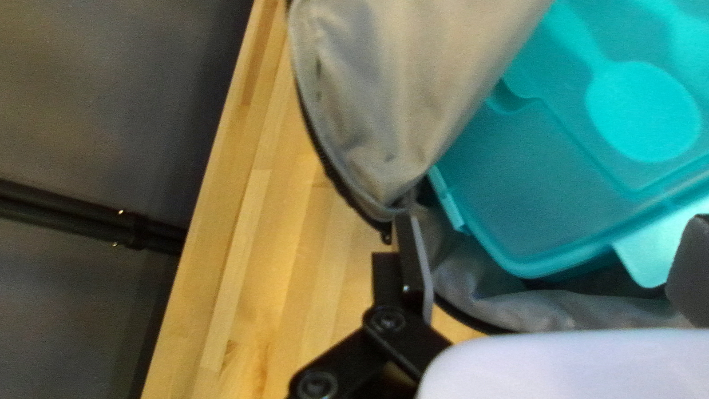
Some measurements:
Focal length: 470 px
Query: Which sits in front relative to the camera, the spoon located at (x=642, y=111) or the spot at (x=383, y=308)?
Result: It's the spot at (x=383, y=308).
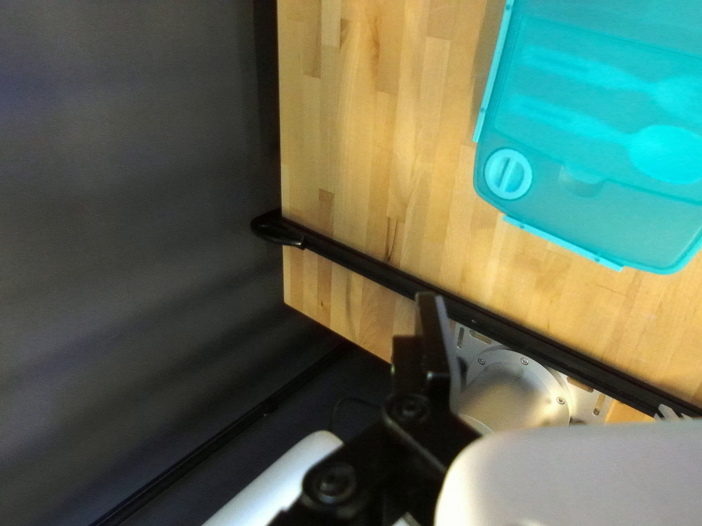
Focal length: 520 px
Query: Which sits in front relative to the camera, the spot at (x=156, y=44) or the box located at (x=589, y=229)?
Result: It's the box located at (x=589, y=229).
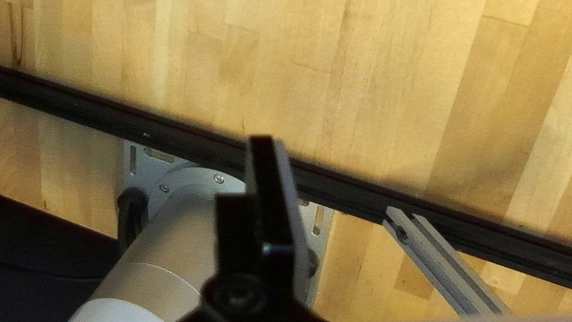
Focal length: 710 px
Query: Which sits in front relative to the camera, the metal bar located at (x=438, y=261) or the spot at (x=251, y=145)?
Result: It's the spot at (x=251, y=145).
